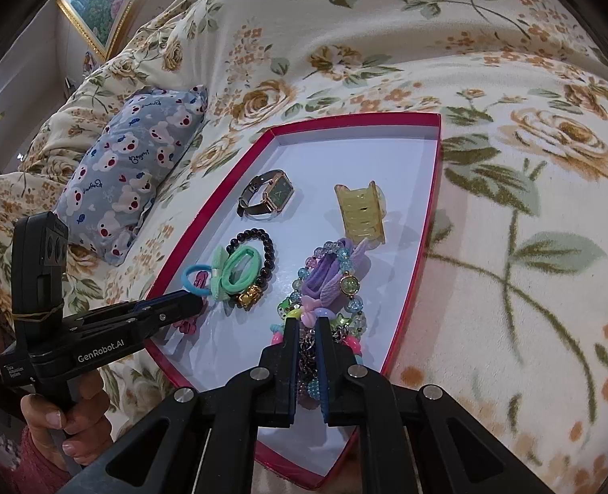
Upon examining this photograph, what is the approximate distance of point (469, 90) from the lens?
0.698 ft

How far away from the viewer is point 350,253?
0.15 m

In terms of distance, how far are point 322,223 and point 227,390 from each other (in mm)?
150

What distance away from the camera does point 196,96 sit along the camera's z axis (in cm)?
58.4

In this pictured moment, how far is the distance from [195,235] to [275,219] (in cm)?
8.9

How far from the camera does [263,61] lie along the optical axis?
0.42 metres

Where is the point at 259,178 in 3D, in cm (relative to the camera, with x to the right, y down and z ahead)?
(-4.9, -7.7, 26.7)

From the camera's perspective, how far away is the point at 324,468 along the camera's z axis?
0.290 feet

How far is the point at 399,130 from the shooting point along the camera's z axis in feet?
0.71

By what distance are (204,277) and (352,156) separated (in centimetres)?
18.2

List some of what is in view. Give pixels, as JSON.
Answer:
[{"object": "charm chain", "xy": [308, 349]}]

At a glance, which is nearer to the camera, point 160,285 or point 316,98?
point 160,285

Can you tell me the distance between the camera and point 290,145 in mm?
300

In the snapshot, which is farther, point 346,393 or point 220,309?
point 220,309

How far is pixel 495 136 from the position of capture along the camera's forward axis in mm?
163

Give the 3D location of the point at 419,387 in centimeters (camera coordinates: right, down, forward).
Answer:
(5.7, 6.8, 9.7)

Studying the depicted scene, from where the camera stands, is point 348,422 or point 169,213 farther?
point 169,213

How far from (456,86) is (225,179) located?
12.70 inches
